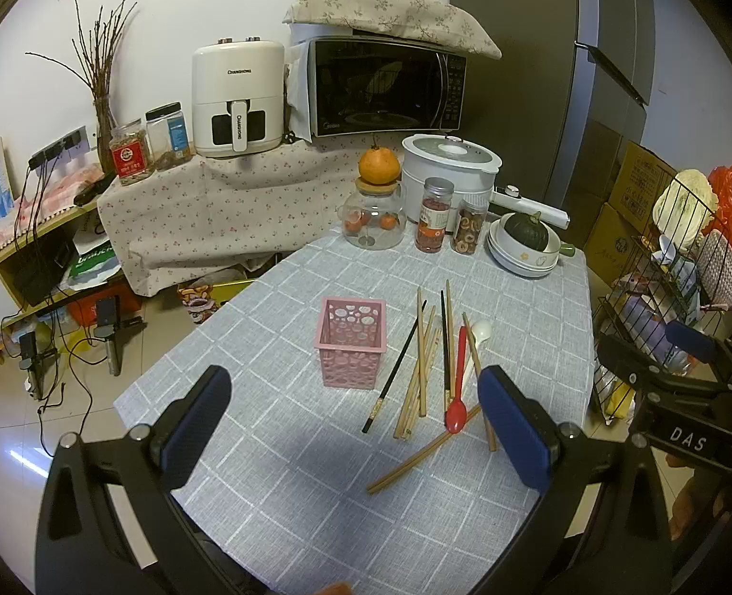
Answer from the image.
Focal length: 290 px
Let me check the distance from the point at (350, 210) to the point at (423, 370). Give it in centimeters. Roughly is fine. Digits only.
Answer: 34
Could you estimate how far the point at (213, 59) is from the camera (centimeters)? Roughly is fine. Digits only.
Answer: 41
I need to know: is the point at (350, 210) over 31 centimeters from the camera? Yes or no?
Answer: yes
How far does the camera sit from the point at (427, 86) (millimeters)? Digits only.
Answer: 608
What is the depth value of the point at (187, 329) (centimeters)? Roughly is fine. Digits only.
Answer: 72
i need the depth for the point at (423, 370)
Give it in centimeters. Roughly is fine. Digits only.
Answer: 39
